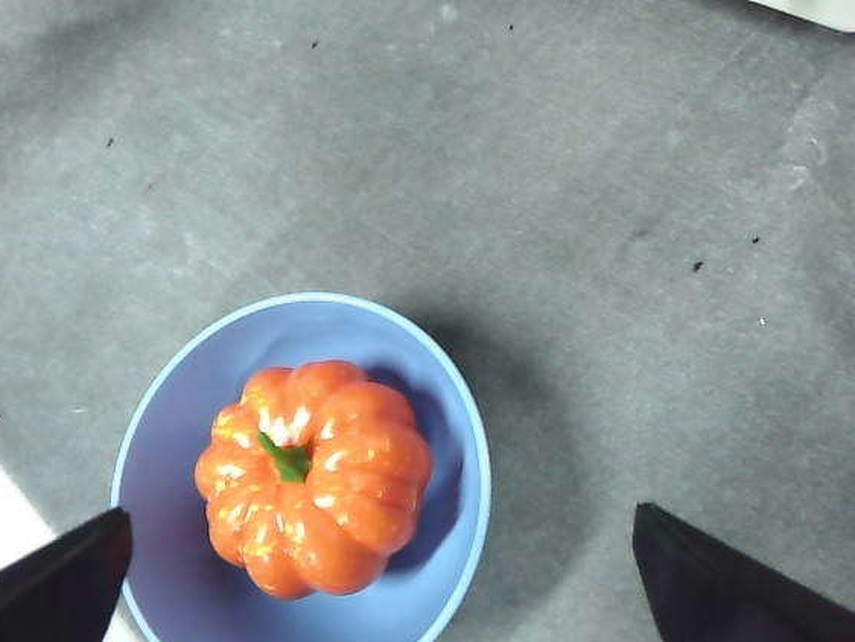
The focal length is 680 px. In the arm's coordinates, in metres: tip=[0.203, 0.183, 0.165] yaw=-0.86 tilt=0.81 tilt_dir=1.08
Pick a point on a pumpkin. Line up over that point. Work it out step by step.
Pumpkin: at (315, 476)
Where the gripper would land: (519, 579)
Error right in the image ≈ -0.052 m
Error up in the image ≈ 0.028 m
Image right, in the arm's axes = (cos(yaw), sin(yaw)) = (cos(-0.86), sin(-0.86)) = (0.652, -0.758)
Image up, in the arm's axes = (-sin(yaw), cos(yaw)) = (0.758, 0.652)
Move = error right × image right + error up × image up = -0.052 × (0.652, -0.758) + 0.028 × (0.758, 0.652) = (-0.013, 0.058) m
Target = tip + move = (0.203, 0.183) + (-0.013, 0.058) = (0.190, 0.241) m
Length of the move = √((-0.013)² + 0.058²) = 0.059 m
Lined up before the move (within 0.02 m)? 0.059 ≥ 0.02, so no
